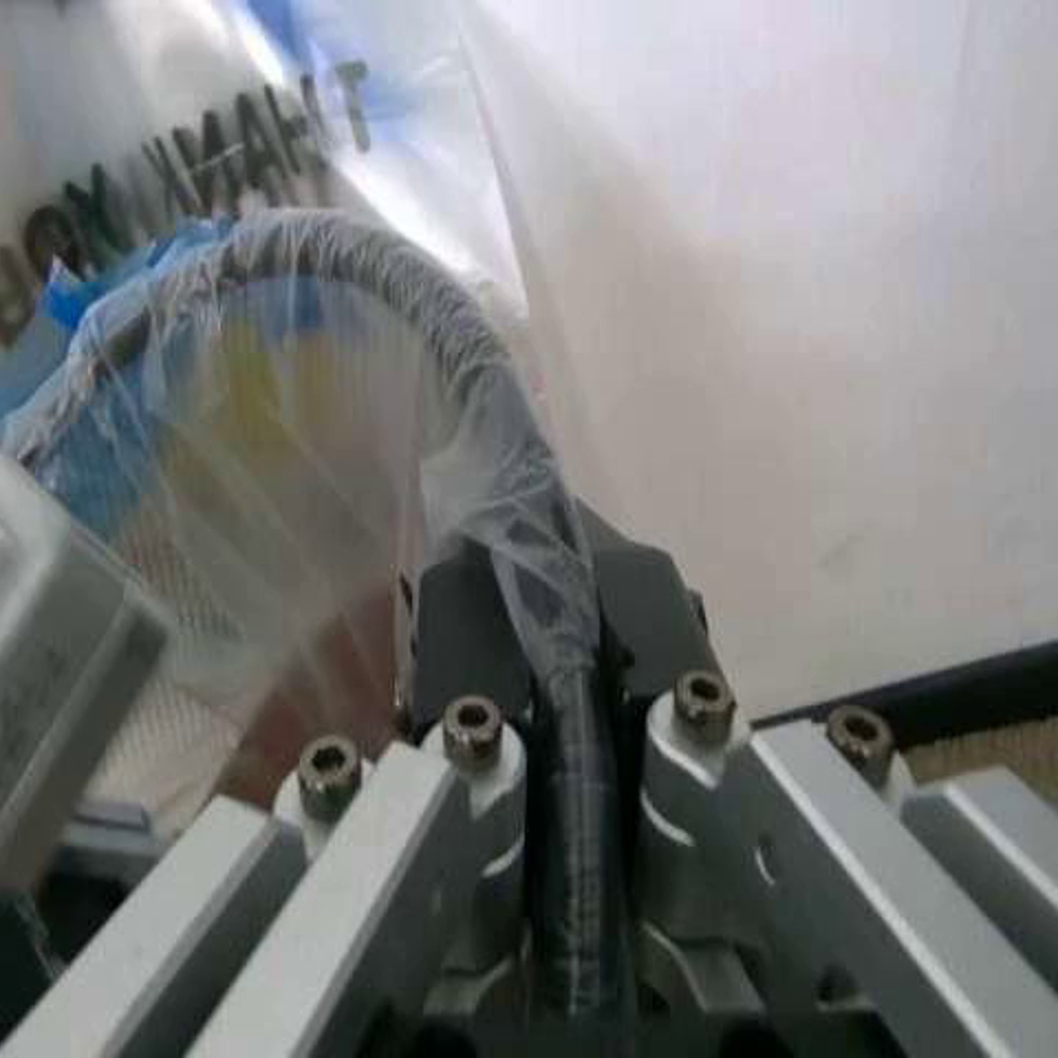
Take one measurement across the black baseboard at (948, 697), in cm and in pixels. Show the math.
True span ≈ 4.7 cm
Opposite edges: (940, 670), (959, 734)
Span in pixels = √((959 − 940)² + (734 − 670)²) = 67 px
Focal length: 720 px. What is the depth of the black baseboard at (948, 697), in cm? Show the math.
Distance from the camera = focal length × true span / span in pixels = 720 × 4.7 / 67 = 50.5 cm
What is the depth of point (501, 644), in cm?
10.1
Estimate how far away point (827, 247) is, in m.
0.37
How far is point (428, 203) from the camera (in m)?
0.30
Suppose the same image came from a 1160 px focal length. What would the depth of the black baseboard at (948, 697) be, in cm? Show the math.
Distance from the camera = focal length × true span / span in pixels = 1160 × 4.7 / 67 = 81.4 cm
